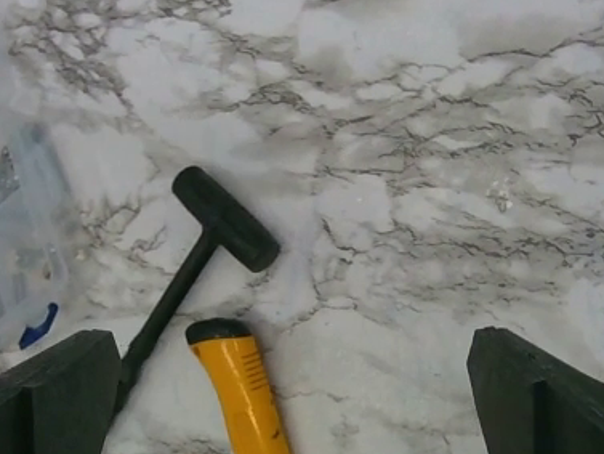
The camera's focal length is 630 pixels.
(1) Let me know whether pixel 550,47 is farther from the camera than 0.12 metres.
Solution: Yes
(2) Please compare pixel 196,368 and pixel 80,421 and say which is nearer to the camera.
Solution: pixel 80,421
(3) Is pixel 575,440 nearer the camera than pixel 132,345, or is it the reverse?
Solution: pixel 575,440
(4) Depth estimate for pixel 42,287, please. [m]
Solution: 0.397
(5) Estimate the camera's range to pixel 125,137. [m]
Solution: 0.408
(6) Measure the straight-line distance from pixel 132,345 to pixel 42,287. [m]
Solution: 0.073
